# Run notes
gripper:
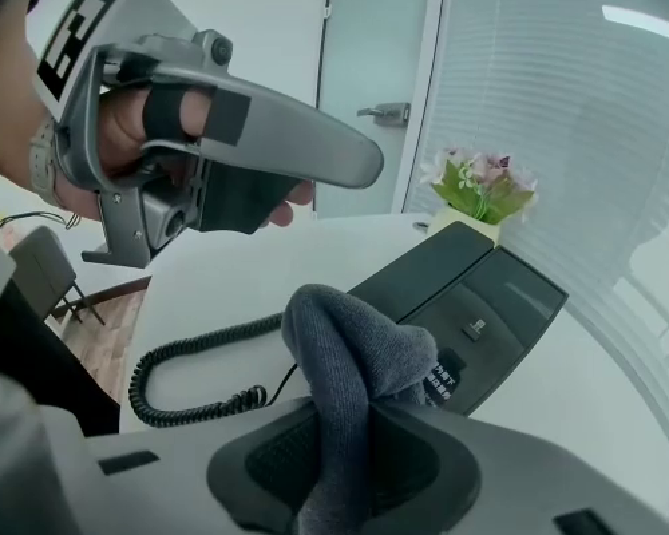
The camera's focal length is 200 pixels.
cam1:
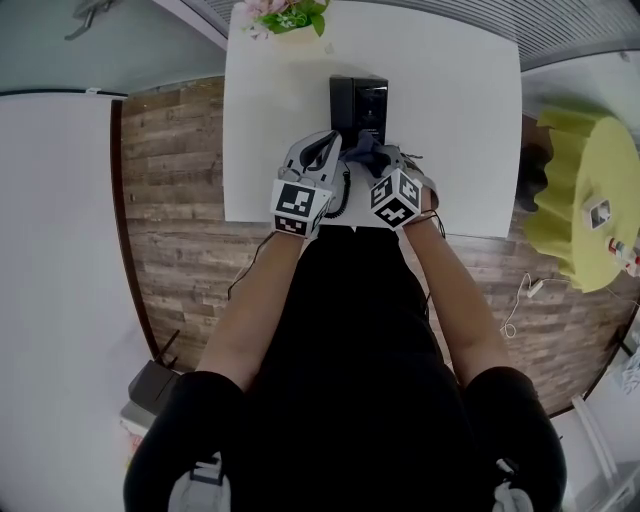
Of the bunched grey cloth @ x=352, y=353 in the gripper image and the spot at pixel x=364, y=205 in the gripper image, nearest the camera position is the bunched grey cloth @ x=352, y=353 in the gripper image.
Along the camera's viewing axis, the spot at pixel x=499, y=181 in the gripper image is 26 centimetres out.
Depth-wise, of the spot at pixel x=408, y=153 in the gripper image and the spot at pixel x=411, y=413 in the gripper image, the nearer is the spot at pixel x=411, y=413 in the gripper image.
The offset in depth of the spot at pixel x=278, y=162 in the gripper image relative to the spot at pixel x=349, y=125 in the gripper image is -76 centimetres.
